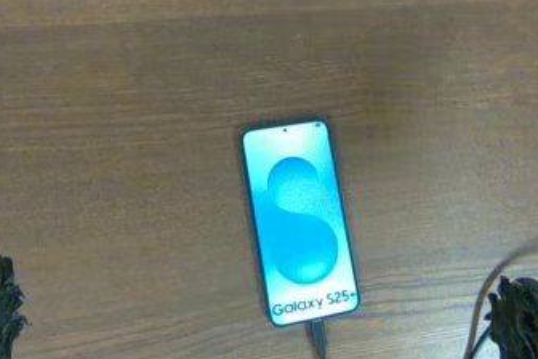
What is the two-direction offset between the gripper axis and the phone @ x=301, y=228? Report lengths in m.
0.029 m right and 0.194 m down
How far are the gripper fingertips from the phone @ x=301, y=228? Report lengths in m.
0.333 m
